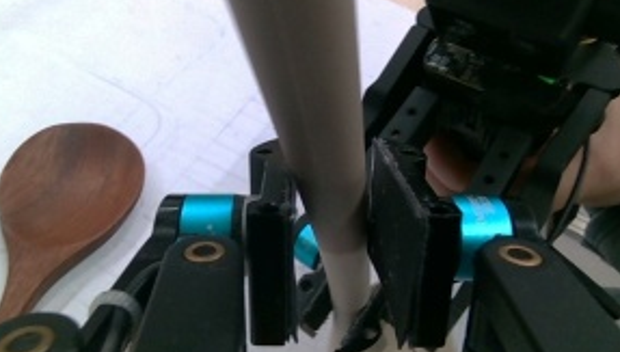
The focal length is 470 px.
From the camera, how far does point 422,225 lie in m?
0.076

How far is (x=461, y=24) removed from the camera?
14.3 centimetres

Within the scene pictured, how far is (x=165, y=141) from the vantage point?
0.312 metres

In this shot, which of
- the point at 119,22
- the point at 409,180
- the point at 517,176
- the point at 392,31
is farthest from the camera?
the point at 392,31

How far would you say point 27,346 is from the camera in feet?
0.170

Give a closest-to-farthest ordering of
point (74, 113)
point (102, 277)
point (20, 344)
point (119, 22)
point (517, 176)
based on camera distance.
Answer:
1. point (20, 344)
2. point (517, 176)
3. point (102, 277)
4. point (74, 113)
5. point (119, 22)

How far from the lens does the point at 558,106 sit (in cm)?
15.2

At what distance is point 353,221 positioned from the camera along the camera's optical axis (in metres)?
0.101

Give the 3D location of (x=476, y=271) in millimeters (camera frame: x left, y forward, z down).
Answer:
(-25, 74, 15)

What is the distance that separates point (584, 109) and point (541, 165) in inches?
0.99

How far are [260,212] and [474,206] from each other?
0.037m

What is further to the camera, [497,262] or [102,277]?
[102,277]

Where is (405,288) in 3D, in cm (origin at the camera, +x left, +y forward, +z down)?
(-1.6, 8.3, 1.9)

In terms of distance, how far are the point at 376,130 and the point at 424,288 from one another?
0.106 metres

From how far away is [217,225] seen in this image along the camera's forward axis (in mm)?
84

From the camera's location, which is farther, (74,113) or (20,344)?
(74,113)

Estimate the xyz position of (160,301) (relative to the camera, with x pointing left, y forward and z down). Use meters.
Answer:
(0.019, 0.059, 0.016)

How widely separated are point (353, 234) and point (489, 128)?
8.7cm

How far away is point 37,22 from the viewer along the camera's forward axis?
35.6 cm

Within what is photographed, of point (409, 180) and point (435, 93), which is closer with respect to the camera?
point (409, 180)

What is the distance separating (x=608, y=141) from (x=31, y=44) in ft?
1.220

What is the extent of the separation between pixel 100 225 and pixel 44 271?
3.6 centimetres

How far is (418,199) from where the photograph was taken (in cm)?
8.1
